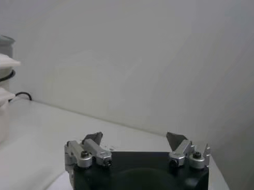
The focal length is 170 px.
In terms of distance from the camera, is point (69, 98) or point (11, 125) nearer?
point (11, 125)

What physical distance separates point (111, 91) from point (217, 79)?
1.067 ft

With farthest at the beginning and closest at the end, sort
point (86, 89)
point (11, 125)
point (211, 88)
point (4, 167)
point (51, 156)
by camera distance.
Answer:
point (86, 89) > point (211, 88) > point (11, 125) > point (51, 156) > point (4, 167)

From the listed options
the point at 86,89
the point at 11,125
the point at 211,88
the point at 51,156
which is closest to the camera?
the point at 51,156

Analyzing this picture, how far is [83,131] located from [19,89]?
327 mm

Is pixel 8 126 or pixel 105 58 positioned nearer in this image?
pixel 8 126

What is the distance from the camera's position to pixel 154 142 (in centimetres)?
51.4

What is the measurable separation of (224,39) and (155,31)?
190 millimetres

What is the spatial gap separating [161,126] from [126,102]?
5.47 inches

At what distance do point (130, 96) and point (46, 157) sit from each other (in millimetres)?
296

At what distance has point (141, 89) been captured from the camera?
0.541 m

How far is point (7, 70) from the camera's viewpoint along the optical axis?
32.9 centimetres

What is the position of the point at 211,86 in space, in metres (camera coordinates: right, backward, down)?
(0.251, -0.502, -0.025)

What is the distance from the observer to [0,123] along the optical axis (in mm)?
343

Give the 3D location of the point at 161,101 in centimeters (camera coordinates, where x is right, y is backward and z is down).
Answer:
(10.8, -53.9, 2.1)

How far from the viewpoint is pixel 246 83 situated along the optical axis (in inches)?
18.99

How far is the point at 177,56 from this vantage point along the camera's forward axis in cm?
49.8

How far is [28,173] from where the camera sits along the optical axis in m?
0.309

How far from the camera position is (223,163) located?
554 mm

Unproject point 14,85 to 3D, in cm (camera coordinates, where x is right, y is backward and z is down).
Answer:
(-42.0, -62.6, -3.6)

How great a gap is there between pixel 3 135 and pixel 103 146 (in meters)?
0.226

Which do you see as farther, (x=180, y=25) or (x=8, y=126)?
(x=180, y=25)

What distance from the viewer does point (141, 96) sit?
0.547 metres
